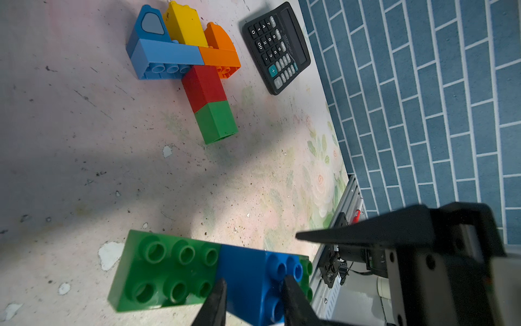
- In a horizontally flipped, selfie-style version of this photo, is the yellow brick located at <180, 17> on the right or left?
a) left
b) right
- b
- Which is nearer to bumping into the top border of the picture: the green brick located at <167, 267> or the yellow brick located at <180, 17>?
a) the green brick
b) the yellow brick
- b
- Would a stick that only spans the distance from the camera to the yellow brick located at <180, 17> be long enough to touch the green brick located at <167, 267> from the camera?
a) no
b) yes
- b
